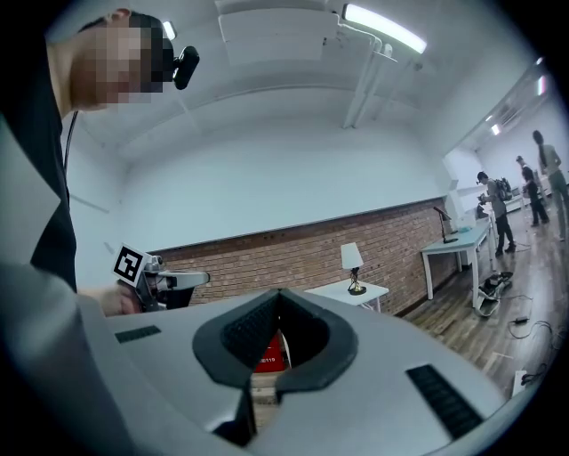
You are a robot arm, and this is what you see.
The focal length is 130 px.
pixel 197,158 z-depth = 60.8 inches
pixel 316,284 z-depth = 52.0 inches
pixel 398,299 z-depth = 49.3 inches
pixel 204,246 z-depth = 55.6 inches
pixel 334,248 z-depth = 55.7 inches
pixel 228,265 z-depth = 53.7 inches
